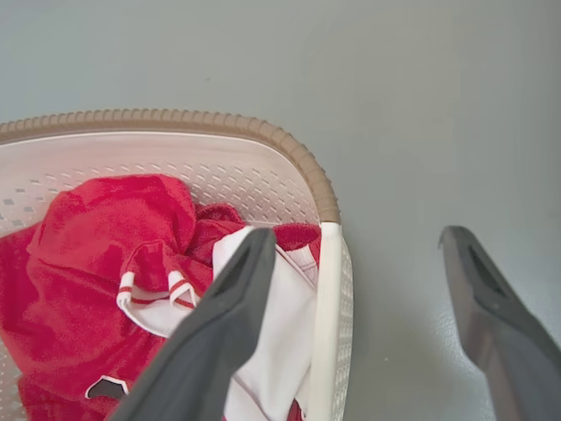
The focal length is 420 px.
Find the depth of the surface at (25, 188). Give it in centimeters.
around 30.1 centimeters
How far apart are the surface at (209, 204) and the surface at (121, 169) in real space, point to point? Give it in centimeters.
around 5.9 centimeters
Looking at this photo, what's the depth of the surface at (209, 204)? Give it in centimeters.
around 29.8 centimeters
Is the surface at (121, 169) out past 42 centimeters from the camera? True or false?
false
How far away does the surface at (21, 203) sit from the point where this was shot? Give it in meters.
around 0.304 meters
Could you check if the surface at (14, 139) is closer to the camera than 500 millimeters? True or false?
true
